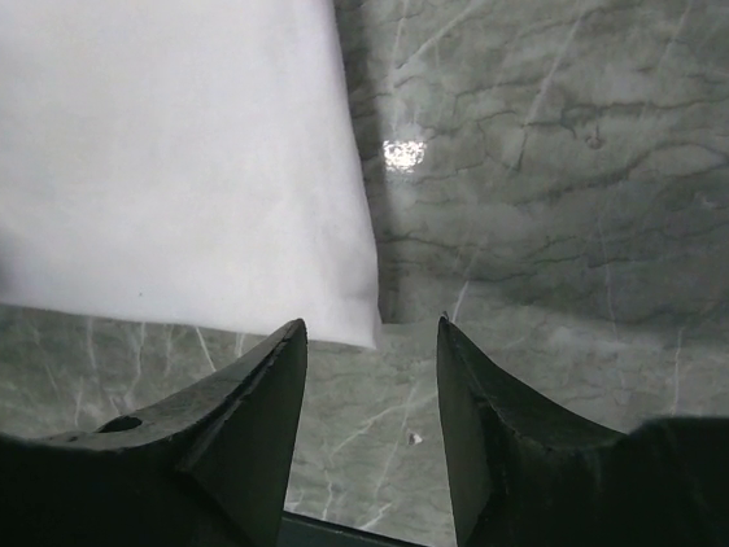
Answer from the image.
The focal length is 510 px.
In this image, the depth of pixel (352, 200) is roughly 15.3 centimeters.
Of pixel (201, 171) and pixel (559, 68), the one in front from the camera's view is pixel (559, 68).
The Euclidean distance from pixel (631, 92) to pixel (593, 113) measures 1.0 centimeters.
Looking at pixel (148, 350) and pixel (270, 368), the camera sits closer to pixel (270, 368).
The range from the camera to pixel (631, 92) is 12.1 centimeters.
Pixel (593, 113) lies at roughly 12.7 centimeters from the camera.
